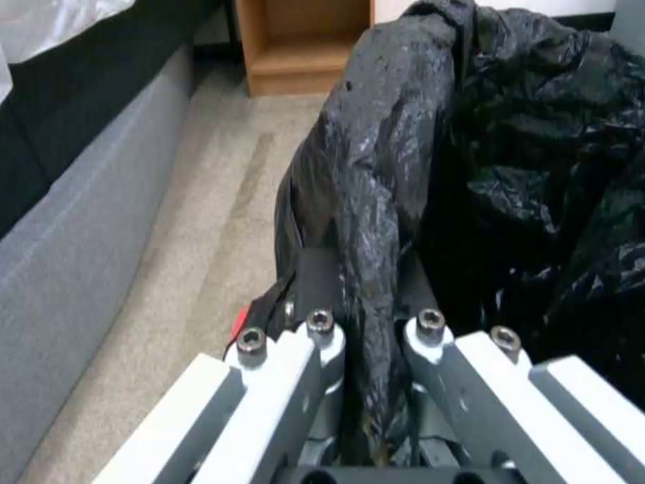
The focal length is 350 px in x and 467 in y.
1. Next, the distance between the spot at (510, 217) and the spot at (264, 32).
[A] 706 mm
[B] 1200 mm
[B] 1200 mm
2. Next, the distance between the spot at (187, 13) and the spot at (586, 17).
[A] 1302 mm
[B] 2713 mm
[A] 1302 mm
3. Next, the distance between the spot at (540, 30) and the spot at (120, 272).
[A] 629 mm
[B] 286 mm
[A] 629 mm
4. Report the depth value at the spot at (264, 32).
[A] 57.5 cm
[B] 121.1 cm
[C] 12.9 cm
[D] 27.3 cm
[B] 121.1 cm
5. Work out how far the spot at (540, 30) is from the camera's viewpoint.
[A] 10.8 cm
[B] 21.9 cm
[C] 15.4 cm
[C] 15.4 cm
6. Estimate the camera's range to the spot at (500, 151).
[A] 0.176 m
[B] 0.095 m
[A] 0.176 m
